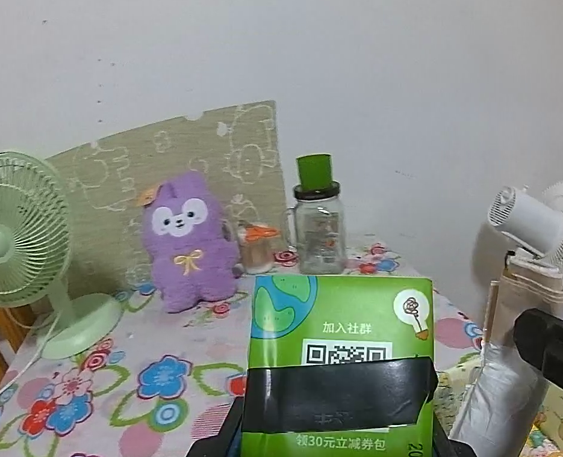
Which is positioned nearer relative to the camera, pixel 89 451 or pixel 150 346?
pixel 89 451

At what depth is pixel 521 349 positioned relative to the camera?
3.97 inches

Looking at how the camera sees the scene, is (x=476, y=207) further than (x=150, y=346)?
Yes

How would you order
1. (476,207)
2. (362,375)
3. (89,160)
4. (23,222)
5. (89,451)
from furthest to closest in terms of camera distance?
(476,207)
(89,160)
(23,222)
(89,451)
(362,375)

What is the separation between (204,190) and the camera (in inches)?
24.06

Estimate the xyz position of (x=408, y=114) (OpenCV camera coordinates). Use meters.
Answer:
(0.240, -0.235, 0.683)

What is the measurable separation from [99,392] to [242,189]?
16.36 inches

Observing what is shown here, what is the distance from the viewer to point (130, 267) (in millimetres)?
666

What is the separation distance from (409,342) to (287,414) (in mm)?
37

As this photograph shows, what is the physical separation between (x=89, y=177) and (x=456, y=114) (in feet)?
2.357

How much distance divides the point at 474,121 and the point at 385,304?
768mm

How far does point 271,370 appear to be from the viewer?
3.67 inches

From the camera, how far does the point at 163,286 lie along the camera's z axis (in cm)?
55.1

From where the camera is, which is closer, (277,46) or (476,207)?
(277,46)

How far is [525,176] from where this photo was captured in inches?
30.49

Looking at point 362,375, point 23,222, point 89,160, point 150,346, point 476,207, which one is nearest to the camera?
point 362,375

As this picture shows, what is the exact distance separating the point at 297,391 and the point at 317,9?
0.672m

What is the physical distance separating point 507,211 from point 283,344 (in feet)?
2.245

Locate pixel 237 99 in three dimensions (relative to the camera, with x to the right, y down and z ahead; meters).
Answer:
(-0.080, -0.228, 0.621)

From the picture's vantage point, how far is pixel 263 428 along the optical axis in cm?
8.6

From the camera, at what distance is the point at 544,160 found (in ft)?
2.516

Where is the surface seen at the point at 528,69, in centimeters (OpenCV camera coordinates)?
(55.2, -41.9, 68.3)

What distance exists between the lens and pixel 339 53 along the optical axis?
2.045 ft
